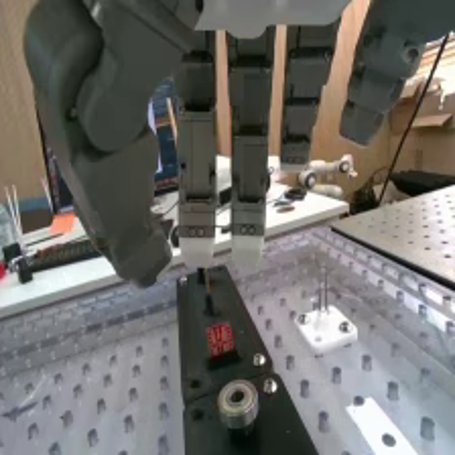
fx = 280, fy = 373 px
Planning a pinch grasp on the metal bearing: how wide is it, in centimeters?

2 centimetres

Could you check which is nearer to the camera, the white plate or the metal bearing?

The metal bearing

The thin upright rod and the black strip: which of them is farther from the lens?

The thin upright rod

